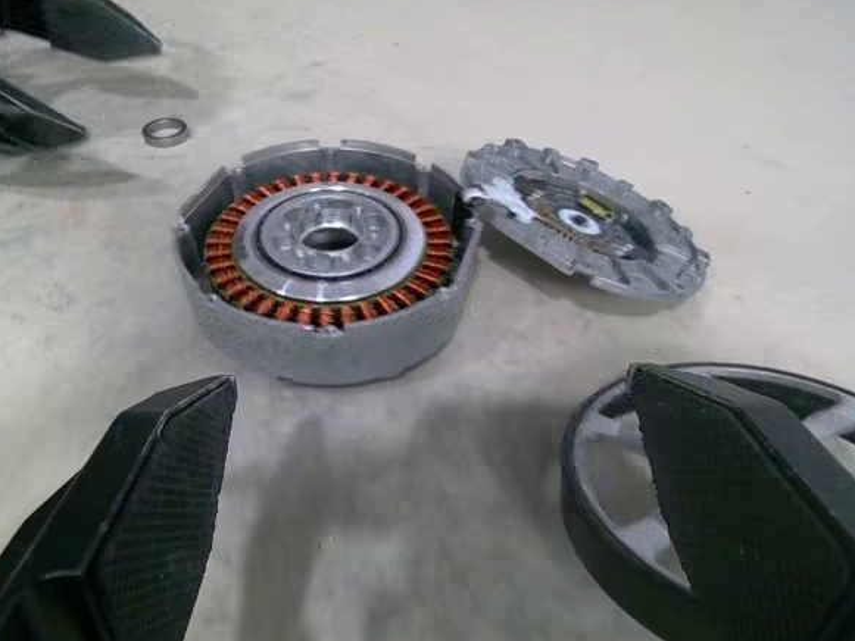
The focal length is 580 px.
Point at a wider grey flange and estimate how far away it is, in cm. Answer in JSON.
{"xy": [373, 349], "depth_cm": 16.0}
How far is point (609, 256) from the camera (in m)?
0.192
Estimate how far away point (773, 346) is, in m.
0.190
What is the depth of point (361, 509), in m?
0.148
